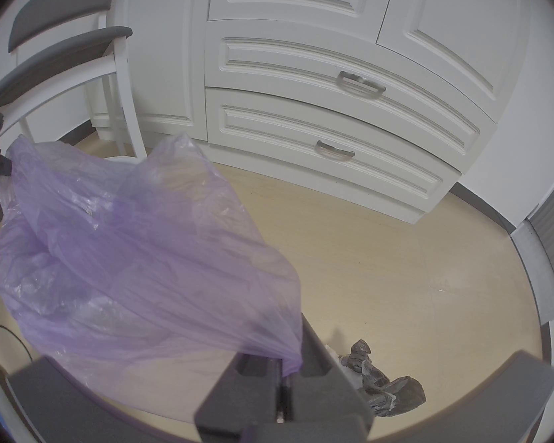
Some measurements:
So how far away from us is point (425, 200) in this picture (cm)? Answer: Approximately 44.8 cm.
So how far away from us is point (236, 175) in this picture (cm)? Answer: Approximately 56.5 cm.
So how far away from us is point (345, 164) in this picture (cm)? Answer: Approximately 46.3 cm.
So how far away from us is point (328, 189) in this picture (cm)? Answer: Approximately 55.2 cm.
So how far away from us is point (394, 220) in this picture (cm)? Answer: Approximately 54.4 cm.
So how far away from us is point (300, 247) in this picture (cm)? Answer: Approximately 42.0 cm.
